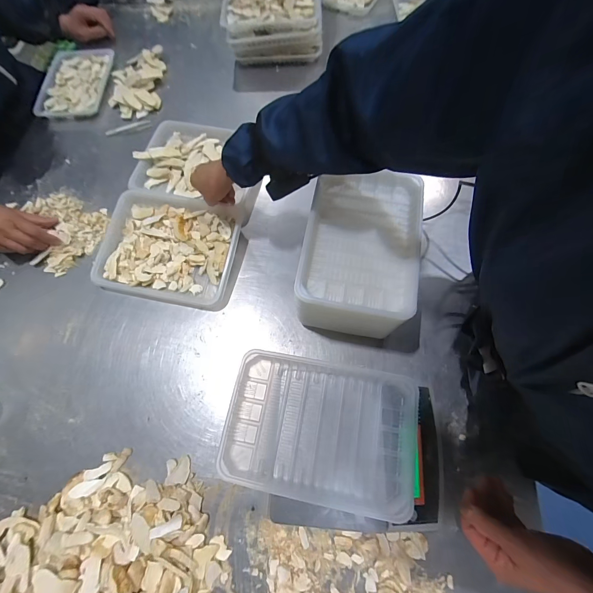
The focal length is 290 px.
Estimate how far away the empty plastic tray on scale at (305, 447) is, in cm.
38.3
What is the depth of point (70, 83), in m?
0.76
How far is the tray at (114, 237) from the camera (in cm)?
58.0
